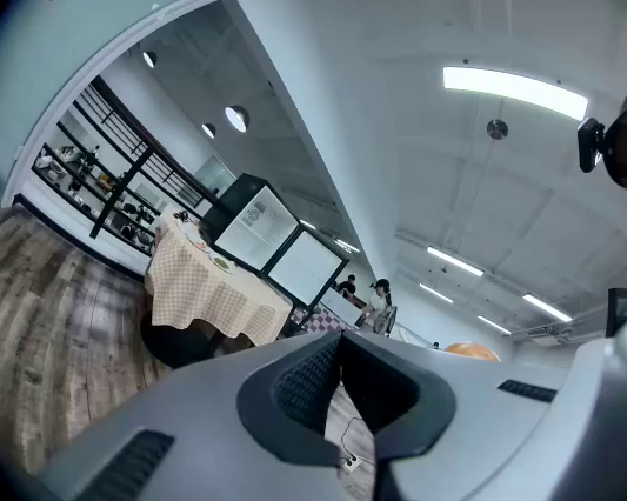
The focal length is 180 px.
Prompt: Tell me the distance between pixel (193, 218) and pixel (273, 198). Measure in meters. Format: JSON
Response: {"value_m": 0.648}

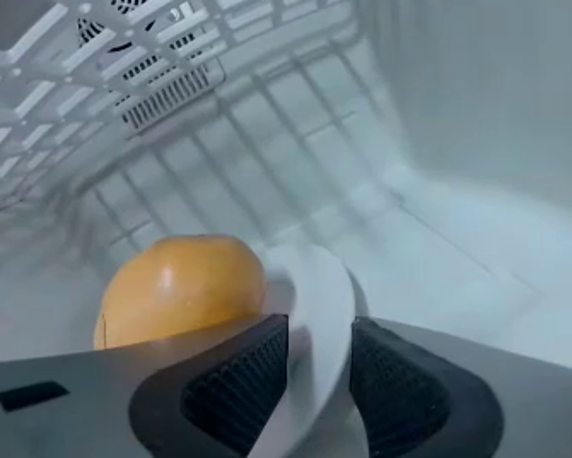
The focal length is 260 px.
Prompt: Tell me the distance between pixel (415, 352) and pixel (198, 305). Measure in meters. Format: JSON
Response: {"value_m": 0.084}

